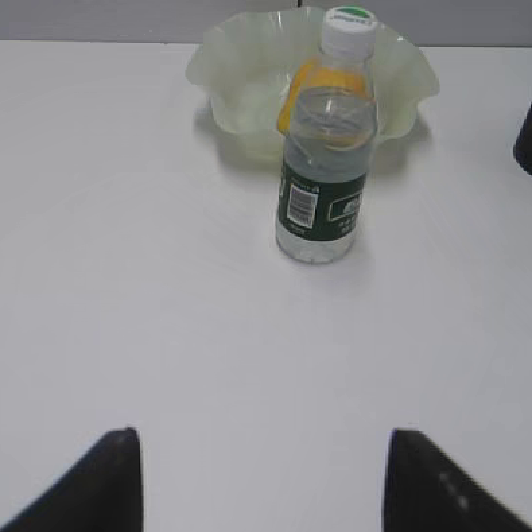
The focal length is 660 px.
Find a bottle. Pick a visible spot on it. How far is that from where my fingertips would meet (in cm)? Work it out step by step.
Where the fingertips would meet: pixel (261, 495), depth: about 12.0 cm
Bottle: pixel (331, 121), depth: about 40.3 cm
Forward = object depth - fingertip depth = 40.3 - 12.0 = 28.3 cm
Right of the fingertips: about 4.9 cm
Down from the fingertips: about -14.4 cm
Total distance = sqrt(forward^2 + right^2 + down^2) = sqrt(28.3^2 + 4.9^2 + (-14.4)^2) = 32.1 cm
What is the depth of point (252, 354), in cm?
42.6
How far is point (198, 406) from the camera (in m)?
0.399
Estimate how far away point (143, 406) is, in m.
0.398
